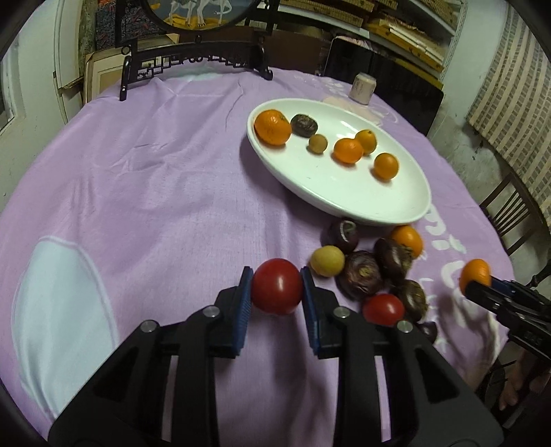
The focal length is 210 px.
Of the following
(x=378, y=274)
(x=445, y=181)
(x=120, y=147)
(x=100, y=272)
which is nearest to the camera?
(x=100, y=272)

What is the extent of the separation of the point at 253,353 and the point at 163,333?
2.73 inches

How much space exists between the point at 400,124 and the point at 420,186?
33.9 centimetres

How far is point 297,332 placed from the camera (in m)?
0.127

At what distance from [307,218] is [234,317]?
0.431ft

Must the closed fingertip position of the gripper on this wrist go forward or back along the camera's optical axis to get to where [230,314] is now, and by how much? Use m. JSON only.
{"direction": "back", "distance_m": 0.054}

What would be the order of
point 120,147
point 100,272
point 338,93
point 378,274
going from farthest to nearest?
point 338,93 → point 120,147 → point 378,274 → point 100,272

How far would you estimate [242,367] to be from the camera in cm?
10.5

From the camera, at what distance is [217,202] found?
0.596 feet

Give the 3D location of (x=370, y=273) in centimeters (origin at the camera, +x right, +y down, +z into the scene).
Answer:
(7.3, 4.3, 14.9)

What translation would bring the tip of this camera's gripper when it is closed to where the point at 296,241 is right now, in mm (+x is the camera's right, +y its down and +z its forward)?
(17, -16, 44)

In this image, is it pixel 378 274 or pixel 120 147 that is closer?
pixel 378 274

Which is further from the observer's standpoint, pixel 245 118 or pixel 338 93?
pixel 338 93

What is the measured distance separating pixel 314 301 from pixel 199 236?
10.6 cm

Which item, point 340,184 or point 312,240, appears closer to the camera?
point 312,240

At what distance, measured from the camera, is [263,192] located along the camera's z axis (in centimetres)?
20.2

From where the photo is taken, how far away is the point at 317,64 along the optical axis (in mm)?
985

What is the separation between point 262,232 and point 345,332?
11.7 cm

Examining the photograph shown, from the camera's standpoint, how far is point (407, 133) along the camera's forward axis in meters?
0.431

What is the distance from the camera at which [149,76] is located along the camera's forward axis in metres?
0.358

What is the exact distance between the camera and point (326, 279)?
159mm

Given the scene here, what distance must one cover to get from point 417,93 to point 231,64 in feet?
4.346

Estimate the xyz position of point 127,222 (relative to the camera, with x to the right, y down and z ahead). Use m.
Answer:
(-0.124, 0.004, 0.145)

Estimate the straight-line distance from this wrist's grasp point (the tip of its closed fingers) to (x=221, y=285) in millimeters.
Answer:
39

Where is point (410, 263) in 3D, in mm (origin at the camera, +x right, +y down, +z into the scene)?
(111, 38, 147)

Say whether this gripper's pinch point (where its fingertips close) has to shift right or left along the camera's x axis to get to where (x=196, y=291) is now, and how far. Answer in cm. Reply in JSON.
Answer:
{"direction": "left", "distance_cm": 5.3}

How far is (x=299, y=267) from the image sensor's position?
0.159 m
